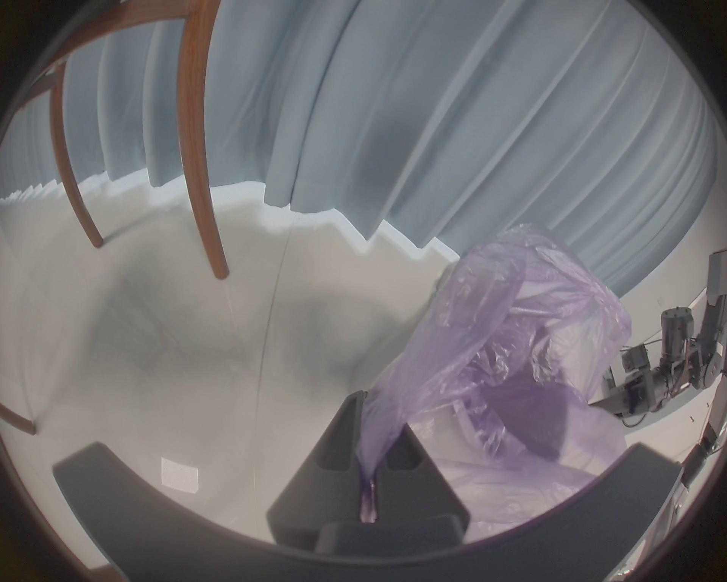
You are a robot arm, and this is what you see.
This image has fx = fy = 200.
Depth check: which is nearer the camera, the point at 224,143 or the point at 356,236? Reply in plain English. The point at 224,143, it seems.
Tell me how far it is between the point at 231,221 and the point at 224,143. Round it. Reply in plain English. 0.18 m
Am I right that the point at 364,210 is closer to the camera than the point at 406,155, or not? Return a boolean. False
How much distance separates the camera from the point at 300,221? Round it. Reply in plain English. It's roughly 0.47 m from the lens.
